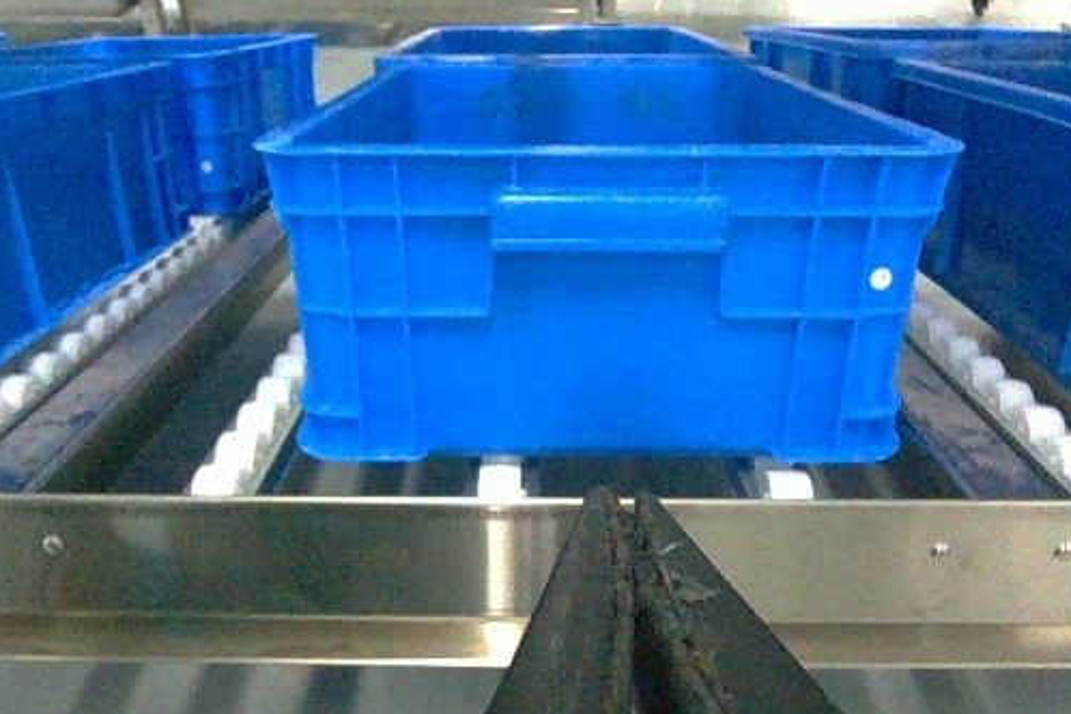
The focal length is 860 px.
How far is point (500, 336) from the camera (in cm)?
41.1
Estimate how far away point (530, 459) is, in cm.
45.2
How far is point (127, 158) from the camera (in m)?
0.73
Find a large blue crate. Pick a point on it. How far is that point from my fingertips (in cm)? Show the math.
Where the fingertips would meet: pixel (605, 555), depth ≈ 10.1 cm
Large blue crate: pixel (487, 218), depth ≈ 38.2 cm
Ahead = object depth - fingertip depth = 38.2 - 10.1 = 28.1 cm
Right of the fingertips ≈ -2.8 cm
Down from the fingertips ≈ -8.7 cm
Total distance = √(ahead² + right² + down²) = √(28.1² + (-2.8)² + (-8.7)²) = 29.5 cm
